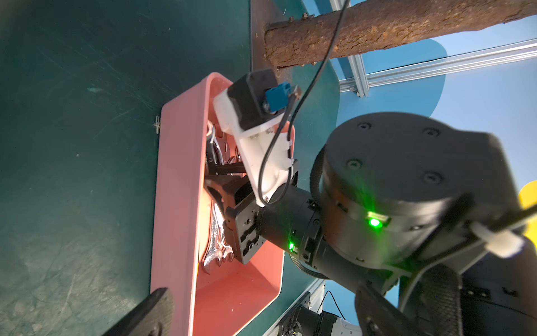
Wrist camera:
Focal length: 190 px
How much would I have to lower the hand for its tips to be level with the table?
~155 mm

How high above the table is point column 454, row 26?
~239 mm

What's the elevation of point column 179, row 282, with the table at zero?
~63 mm

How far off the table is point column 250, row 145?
~113 mm

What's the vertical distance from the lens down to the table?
~203 mm

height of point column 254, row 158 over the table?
~115 mm

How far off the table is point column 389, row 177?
~201 mm

